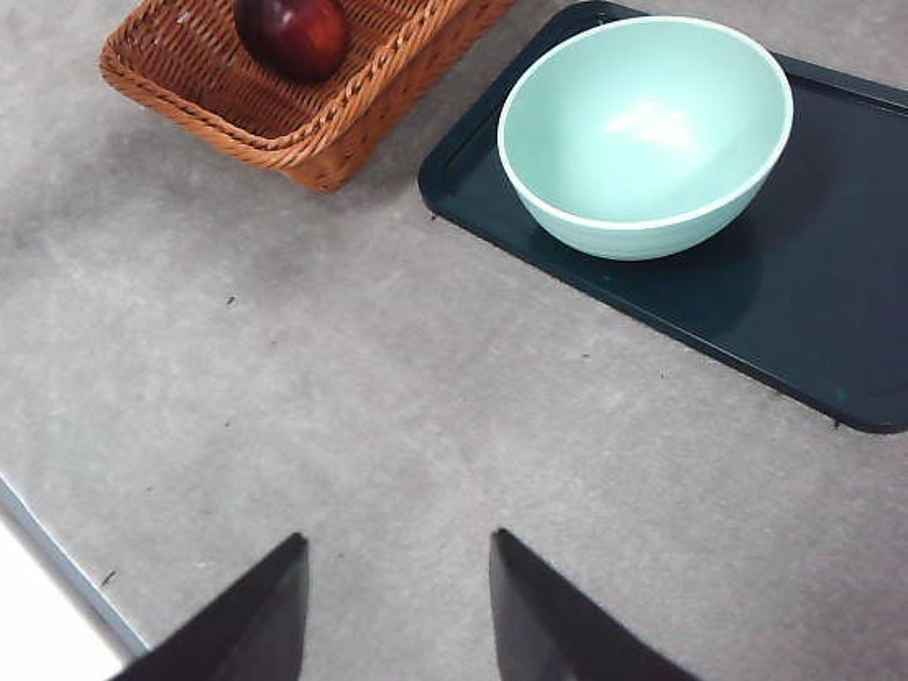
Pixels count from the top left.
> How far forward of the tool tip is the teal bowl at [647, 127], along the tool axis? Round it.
Still 0.29 m.
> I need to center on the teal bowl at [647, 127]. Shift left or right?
Right, no doubt.
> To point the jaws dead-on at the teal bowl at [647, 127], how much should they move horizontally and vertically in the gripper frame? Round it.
It's 0.13 m right and 0.05 m up.
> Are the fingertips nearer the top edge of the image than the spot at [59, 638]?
Yes.
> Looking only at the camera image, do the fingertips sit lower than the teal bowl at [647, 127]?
Yes.
